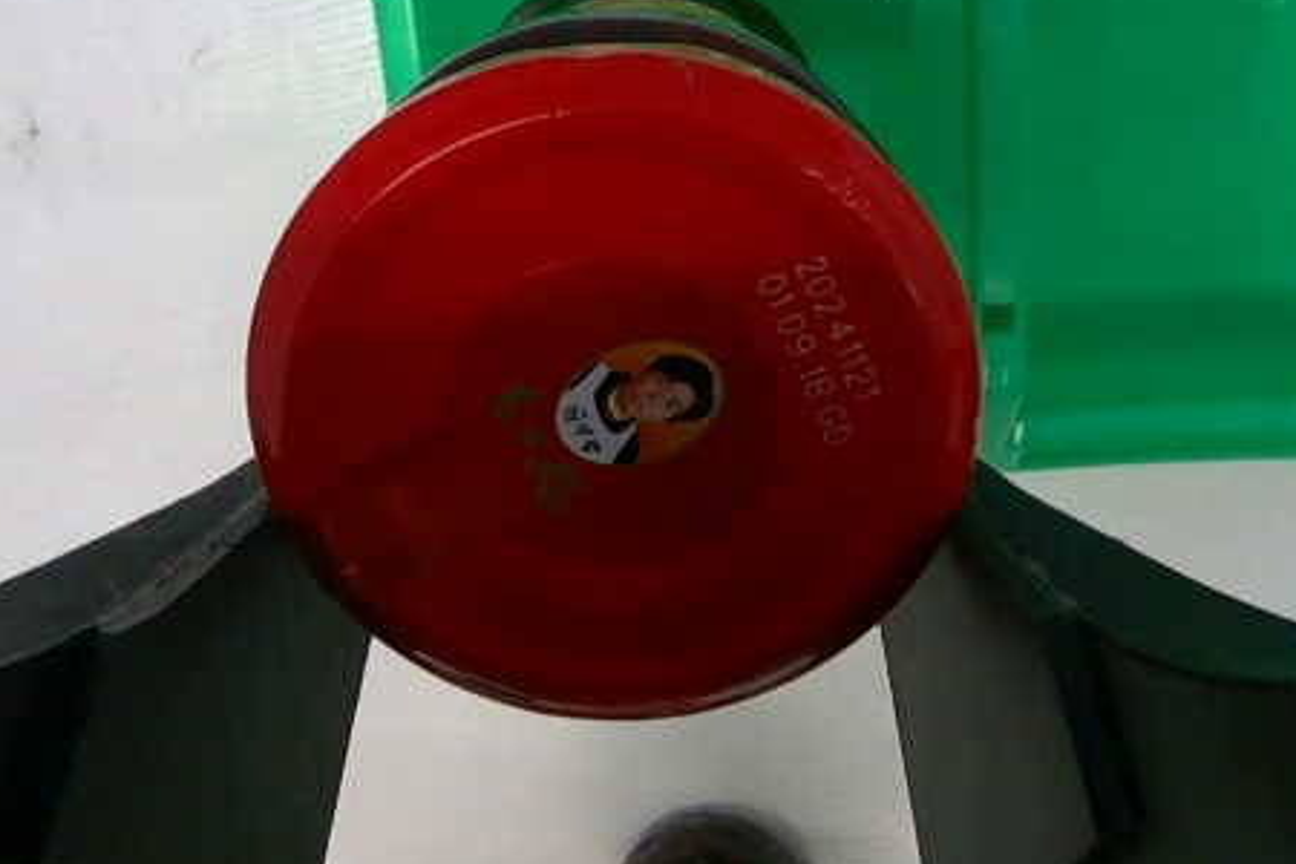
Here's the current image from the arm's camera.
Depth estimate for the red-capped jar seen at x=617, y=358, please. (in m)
~0.097 meters
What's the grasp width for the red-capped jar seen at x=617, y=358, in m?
~0.065 meters
